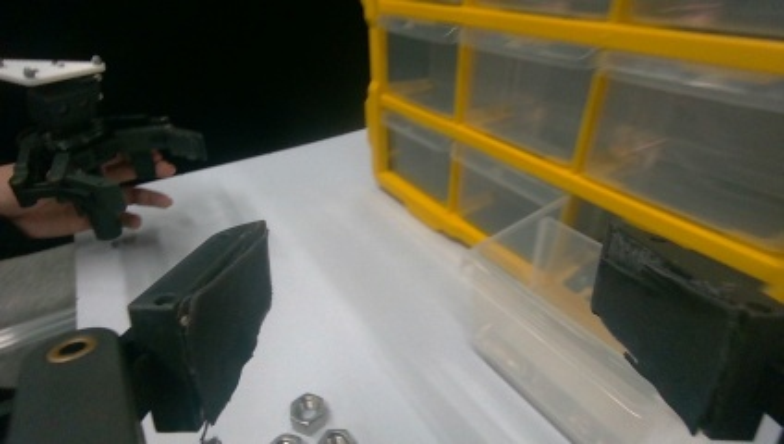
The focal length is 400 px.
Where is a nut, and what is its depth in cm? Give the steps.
Location: (309, 406)
Edges: (291, 414), (328, 414)
Size in the image = 328 - 291 = 37 px
True size ≈ 2.4 cm
Depth = focal length · true size / size in the image = 400 · 2.4 / 37 = 25.9 cm
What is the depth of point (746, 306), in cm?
6.0
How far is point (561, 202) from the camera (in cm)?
28.3
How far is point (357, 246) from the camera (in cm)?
41.2
